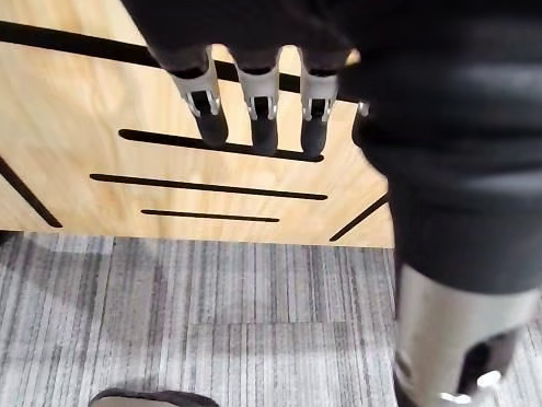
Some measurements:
- So how far away from us is pixel x=463, y=336 in this picture? Use cm.
- 6.7 centimetres
- What's the depth of pixel x=356, y=253 in this frame? Use cm.
- 70.9 centimetres
- Can you tell if pixel x=396, y=231 is closer to the camera than pixel x=233, y=55? (yes/no)
- yes
- What's the camera's distance to pixel x=228, y=11? Use cm.
- 7.5 centimetres
- How far away does pixel x=154, y=24 sit from the point where this was shot? Use cm.
- 8.4 centimetres
- Tell me the distance from the viewpoint to pixel x=461, y=325. Use cm.
- 6.6 centimetres
- how far between pixel x=461, y=325 and pixel x=228, y=11
Use cm.
- 8.4 centimetres
